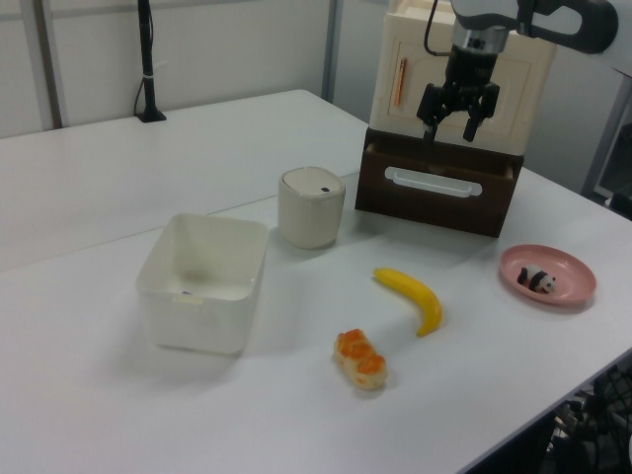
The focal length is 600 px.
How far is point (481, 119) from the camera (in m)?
1.065
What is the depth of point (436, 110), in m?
1.030
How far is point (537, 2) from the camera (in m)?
0.727
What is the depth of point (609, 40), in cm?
67.9
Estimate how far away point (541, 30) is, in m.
0.732
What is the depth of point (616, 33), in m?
0.673
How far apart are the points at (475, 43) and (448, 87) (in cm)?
8.9
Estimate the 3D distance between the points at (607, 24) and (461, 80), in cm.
32.2
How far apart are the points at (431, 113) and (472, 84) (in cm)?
7.9
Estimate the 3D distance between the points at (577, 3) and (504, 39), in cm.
25.9
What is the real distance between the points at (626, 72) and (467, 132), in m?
0.401
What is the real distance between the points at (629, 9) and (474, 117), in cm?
41.5
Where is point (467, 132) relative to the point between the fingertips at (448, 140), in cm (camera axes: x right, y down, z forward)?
3.8, -1.7, 1.6
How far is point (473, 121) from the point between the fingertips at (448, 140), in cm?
5.5
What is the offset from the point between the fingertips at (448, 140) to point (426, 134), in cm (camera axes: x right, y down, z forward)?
-4.6, -0.5, -3.1
